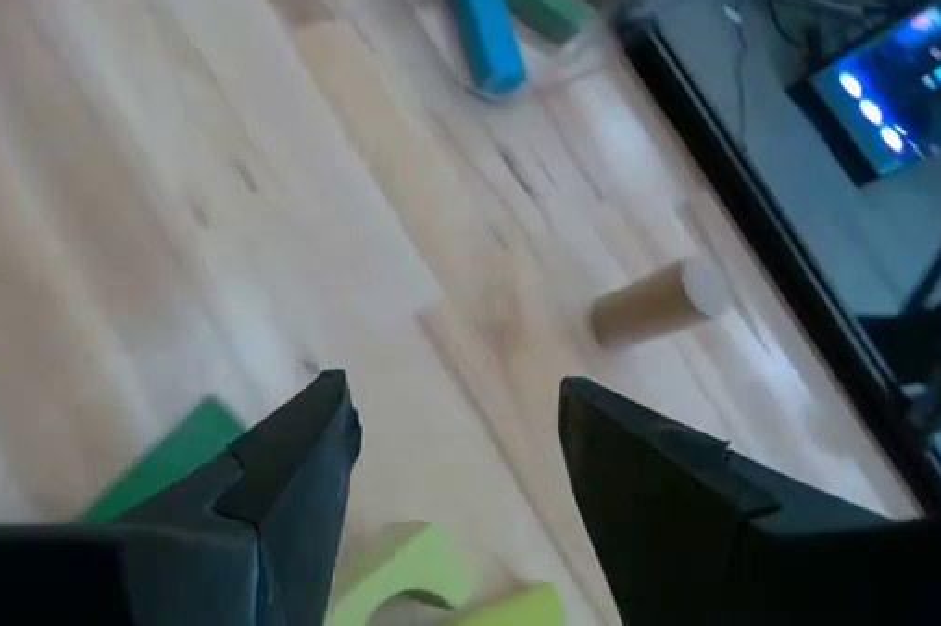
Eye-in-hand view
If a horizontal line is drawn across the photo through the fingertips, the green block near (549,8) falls above it.
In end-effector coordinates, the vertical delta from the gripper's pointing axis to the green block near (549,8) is 8.9cm up.
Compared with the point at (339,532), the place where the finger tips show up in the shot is higher.
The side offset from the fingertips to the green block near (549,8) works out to 7.1cm to the right.
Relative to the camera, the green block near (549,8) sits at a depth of 35.0cm.
